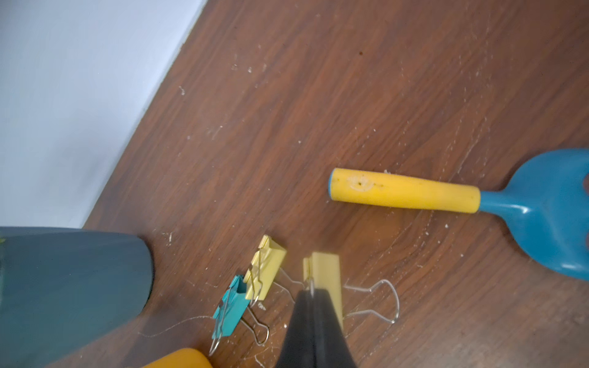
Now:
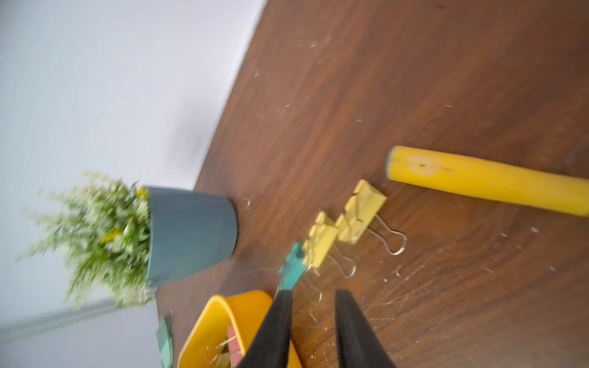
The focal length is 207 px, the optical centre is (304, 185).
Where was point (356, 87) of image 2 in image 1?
[294, 112]
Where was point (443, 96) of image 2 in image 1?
[369, 122]
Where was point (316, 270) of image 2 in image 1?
[260, 303]
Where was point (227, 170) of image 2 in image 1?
[139, 200]
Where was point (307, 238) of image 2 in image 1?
[250, 268]
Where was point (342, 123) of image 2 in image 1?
[283, 144]
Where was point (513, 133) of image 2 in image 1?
[422, 152]
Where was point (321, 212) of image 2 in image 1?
[265, 236]
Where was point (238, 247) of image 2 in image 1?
[154, 297]
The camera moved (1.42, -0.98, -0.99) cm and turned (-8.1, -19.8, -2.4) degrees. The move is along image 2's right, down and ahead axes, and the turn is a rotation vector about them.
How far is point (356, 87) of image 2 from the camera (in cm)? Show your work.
Same point in image 1: (294, 112)
Lens distortion: small
Corrected for the turn = (294, 112) rotated by (8.1, 19.8, 2.4) degrees = (374, 73)
Disparity in x = 374 − 356 = 18 px
Pixels from centre = 374 − 304 = 70 px
Depth = (focal length × move right − pixels from centre × move ahead) / disparity = (207 × 1.42 − 70 × (-0.99)) / 18 = (293.94 − (-69.3)) / 18 = 363.24 / 18 = 20.2 cm
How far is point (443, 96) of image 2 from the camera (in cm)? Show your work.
Same point in image 1: (369, 122)
Lens distortion: small
Corrected for the turn = (369, 122) rotated by (8.1, 19.8, 2.4) degrees = (474, 76)
Disparity in x = 474 − 443 = 31 px
Pixels from centre = 474 − 304 = 170 px
Depth = (focal length × move right − pixels from centre × move ahead) / disparity = (207 × 1.42 − 170 × (-0.99)) / 31 = (293.94 − (-168.3)) / 31 = 462.24 / 31 = 14.9 cm
